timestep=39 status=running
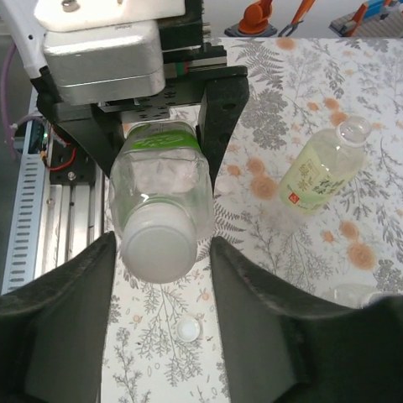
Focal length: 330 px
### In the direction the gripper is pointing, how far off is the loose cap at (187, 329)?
approx. 66 mm

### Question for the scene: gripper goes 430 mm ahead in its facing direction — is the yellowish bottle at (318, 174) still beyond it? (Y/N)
N

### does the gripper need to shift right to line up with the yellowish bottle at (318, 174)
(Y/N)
Y

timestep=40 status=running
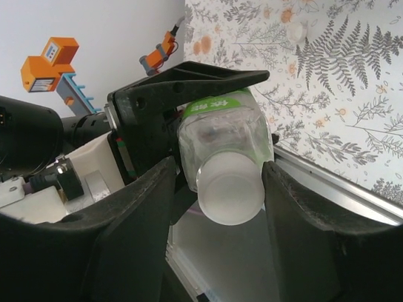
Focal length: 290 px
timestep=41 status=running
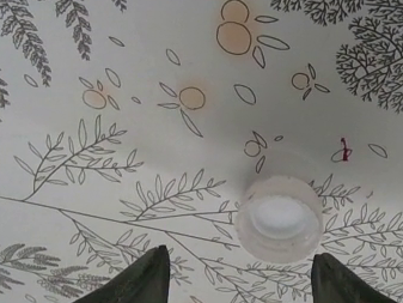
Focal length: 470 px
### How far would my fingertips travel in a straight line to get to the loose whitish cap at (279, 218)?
approx. 29 mm

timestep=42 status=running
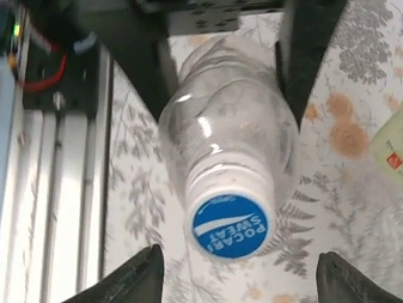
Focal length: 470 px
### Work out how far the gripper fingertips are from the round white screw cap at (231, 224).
approx. 12 mm

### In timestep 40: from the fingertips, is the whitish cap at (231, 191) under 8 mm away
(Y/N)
N

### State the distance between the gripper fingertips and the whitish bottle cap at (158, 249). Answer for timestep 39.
approx. 15 mm

